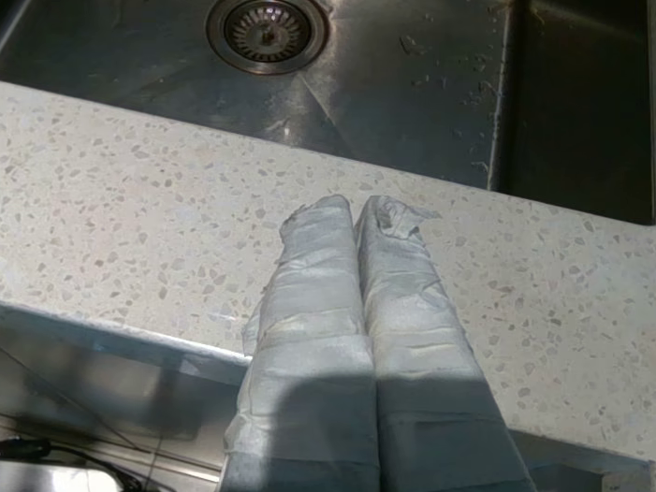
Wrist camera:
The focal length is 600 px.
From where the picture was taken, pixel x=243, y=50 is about 60.4 cm away.
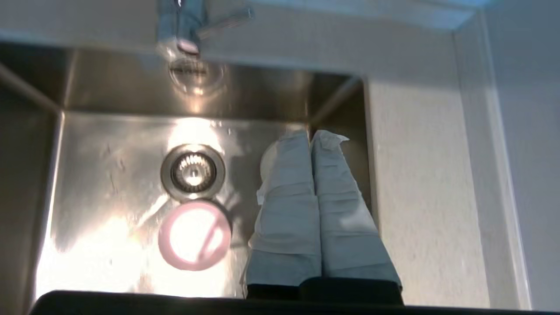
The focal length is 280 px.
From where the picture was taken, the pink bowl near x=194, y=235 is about 54.4 cm away.
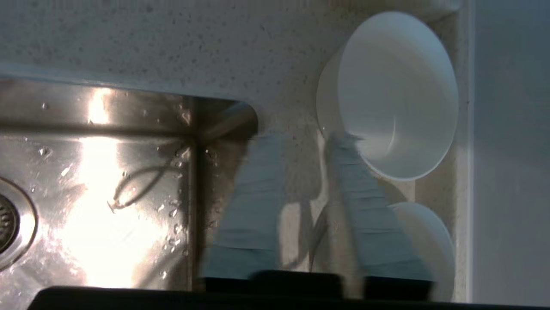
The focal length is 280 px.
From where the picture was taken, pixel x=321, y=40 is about 24.5 cm away.
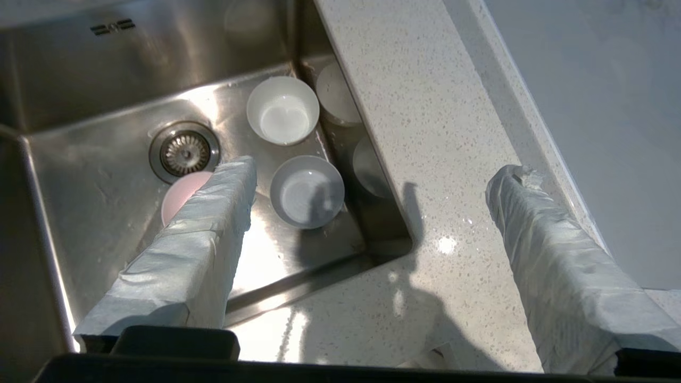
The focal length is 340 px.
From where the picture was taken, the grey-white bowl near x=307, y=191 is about 62.4 cm away.
